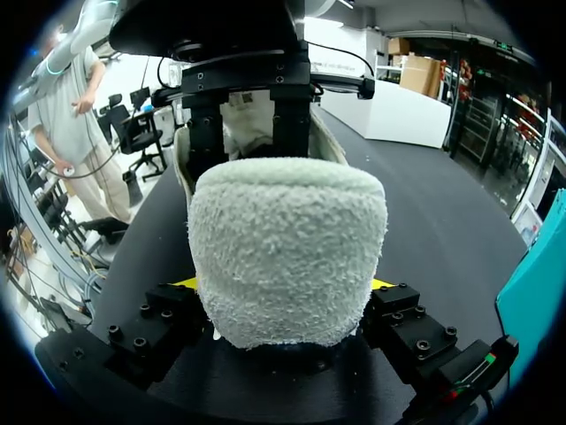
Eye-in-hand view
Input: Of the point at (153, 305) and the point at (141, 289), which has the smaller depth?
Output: The point at (153, 305)
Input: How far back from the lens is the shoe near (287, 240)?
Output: Around 2.1 in
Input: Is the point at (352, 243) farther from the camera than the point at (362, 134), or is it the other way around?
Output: The point at (362, 134)
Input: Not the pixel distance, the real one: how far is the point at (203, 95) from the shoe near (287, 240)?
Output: Around 4.2 in
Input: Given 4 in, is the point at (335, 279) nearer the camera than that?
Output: Yes
